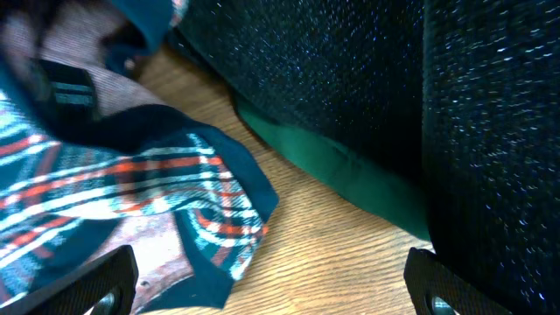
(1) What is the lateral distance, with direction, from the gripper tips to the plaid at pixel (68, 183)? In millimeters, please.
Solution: 98 mm left.
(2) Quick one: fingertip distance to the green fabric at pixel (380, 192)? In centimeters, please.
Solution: 8.5 cm.
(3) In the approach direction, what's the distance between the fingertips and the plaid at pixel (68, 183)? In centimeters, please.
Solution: 4.3 cm.
